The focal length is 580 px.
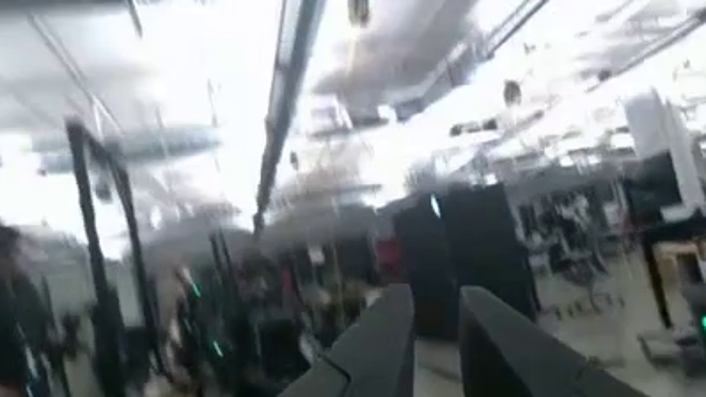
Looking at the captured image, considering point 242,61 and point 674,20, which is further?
point 674,20

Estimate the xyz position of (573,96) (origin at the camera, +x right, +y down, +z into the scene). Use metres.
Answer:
(2.055, -0.947, 5.227)

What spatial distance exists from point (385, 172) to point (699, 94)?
9.036 feet

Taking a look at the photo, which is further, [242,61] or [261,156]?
[261,156]

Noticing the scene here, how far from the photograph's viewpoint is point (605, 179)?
5.151m

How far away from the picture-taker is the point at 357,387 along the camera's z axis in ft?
0.212

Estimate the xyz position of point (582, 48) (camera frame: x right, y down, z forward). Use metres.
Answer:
(2.063, -1.343, 5.048)

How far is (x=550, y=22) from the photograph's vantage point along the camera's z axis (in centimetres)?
463.9

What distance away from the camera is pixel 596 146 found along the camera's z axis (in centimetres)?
517.8

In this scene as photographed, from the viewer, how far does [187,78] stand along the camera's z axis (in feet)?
14.155

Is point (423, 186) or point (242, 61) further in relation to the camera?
point (423, 186)

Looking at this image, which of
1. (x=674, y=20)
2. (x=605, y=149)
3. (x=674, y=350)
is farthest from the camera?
(x=605, y=149)

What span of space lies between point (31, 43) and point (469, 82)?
11.593 feet

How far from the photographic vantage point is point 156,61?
4.100 metres

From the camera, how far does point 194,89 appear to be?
442.7 centimetres

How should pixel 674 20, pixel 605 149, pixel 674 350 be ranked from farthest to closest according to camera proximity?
pixel 605 149 > pixel 674 20 > pixel 674 350

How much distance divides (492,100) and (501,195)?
0.918m

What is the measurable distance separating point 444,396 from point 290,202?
7.013 ft

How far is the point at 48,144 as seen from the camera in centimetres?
461.5

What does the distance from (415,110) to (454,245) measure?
134.7 cm

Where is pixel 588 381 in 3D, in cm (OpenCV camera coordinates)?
(2.7, 2.1, 6.4)

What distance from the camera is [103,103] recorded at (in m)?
4.418

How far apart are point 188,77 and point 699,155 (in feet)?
12.742
